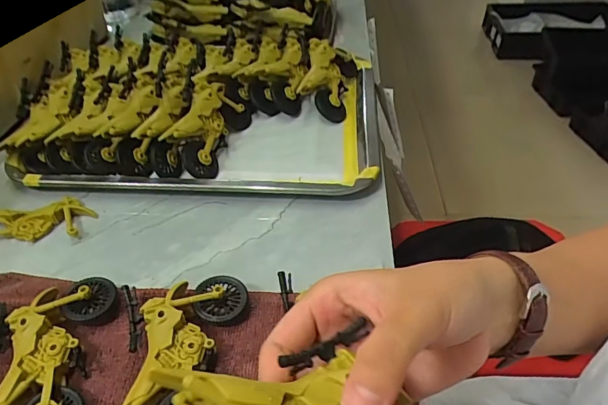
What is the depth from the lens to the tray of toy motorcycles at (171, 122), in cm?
48.3
